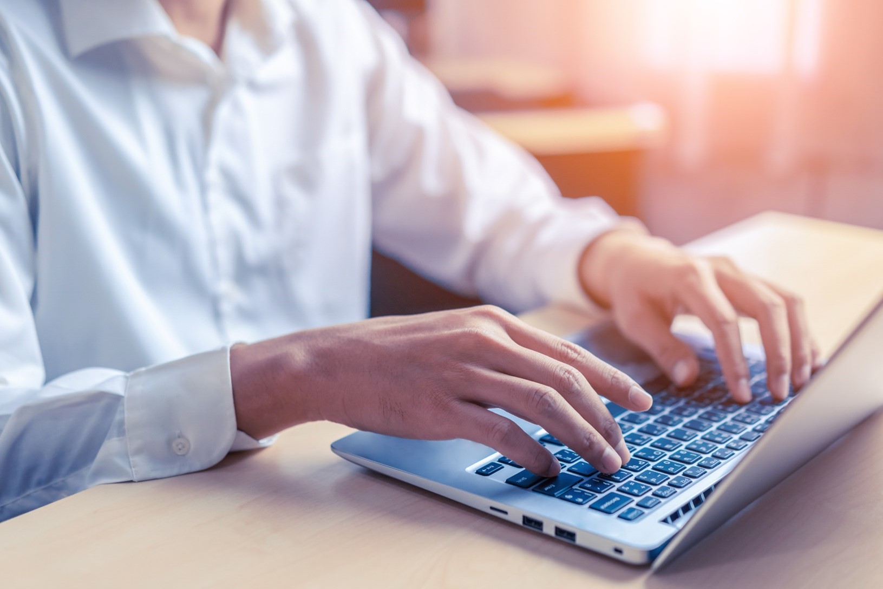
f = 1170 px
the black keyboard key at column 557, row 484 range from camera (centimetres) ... 64
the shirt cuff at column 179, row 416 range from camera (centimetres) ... 71
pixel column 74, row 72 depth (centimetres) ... 90
